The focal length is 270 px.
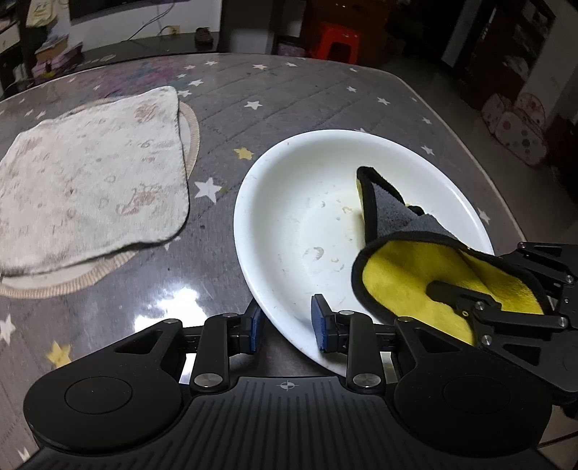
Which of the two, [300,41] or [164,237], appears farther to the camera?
[300,41]

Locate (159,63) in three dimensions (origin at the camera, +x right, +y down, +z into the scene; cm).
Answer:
(-24.4, -33.2, 39.2)

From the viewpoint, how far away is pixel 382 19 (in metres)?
1.663

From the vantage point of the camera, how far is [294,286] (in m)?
0.169

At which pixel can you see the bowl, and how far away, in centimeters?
(289, 203), 20.2 centimeters

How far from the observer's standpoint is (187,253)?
0.638 ft

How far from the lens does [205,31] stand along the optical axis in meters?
1.393

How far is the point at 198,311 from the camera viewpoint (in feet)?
0.562

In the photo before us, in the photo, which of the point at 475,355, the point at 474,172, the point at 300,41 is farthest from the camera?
the point at 300,41

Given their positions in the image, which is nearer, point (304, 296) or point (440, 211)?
point (304, 296)

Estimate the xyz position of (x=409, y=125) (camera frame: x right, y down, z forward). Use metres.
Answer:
(0.196, -0.181, 0.379)

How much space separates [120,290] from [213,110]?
0.810ft

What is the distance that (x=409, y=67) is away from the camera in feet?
9.364

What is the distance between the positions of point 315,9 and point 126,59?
1411mm

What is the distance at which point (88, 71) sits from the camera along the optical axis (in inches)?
14.62

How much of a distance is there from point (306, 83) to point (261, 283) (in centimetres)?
38.3

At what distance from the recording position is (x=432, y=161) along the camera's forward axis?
331 millimetres

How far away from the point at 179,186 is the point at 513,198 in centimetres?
241.7
